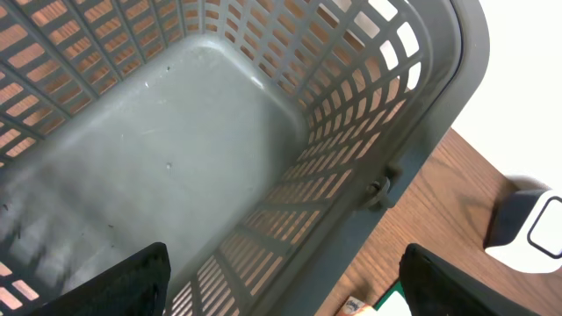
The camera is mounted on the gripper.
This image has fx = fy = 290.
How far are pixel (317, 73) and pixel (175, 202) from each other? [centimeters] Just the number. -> 23.4
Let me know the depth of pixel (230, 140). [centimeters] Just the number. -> 38.8
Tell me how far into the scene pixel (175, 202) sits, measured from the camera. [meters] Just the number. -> 0.350
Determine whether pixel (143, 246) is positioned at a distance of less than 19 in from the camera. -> Yep.
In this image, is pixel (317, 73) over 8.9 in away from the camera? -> Yep.
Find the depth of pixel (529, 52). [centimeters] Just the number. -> 36.4
